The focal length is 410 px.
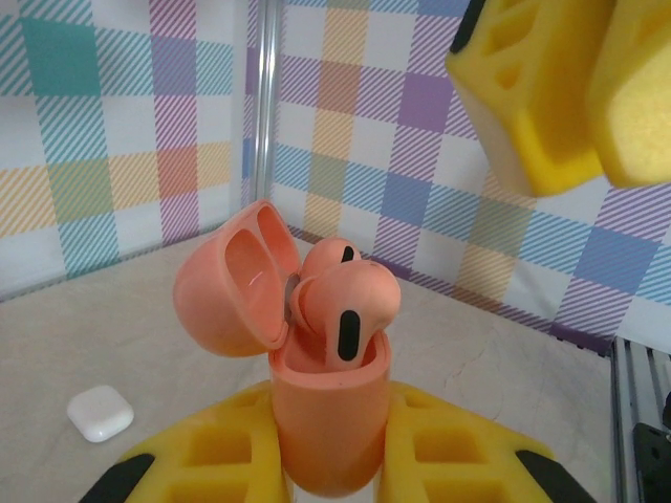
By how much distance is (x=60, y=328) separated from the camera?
50.4 cm

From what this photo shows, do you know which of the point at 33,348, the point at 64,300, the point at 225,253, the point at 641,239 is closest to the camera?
the point at 225,253

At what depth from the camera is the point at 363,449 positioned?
0.067 metres

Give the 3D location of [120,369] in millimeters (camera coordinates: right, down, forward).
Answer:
(-234, 130, 456)

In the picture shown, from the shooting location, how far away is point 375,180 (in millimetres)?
802

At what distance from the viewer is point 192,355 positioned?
49.2cm

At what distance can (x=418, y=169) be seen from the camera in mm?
750

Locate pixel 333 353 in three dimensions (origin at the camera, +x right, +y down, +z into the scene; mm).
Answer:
(1, 17, 68)

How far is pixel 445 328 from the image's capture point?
0.615 metres

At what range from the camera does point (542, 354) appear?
0.584 m

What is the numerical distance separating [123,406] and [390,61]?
0.658m

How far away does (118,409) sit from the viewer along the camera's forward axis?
385 mm

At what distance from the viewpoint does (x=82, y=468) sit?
1.140ft

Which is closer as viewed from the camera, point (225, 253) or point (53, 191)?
point (225, 253)

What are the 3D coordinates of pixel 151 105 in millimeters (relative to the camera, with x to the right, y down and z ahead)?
(-288, -239, 661)

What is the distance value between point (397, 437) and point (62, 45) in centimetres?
65.5

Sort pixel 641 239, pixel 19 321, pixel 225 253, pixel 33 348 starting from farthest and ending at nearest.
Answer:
pixel 641 239 > pixel 19 321 > pixel 33 348 > pixel 225 253

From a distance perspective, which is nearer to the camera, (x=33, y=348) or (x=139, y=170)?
(x=33, y=348)

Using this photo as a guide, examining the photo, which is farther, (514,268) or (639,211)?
(514,268)

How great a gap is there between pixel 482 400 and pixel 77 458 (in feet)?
1.386

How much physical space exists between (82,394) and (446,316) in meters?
0.491

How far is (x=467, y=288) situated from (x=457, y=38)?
72.1cm

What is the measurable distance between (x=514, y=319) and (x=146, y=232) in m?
0.673
